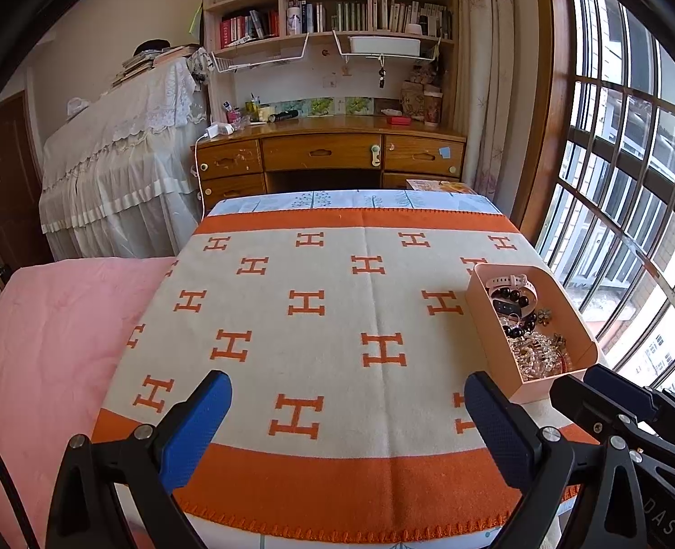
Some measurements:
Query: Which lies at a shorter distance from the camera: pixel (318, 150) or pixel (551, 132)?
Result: Pixel (551, 132)
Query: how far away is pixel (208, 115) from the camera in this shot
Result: About 118 cm
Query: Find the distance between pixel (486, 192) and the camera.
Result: About 103 cm
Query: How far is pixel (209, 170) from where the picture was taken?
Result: About 110 cm
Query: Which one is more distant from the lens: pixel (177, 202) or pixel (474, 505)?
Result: Pixel (177, 202)
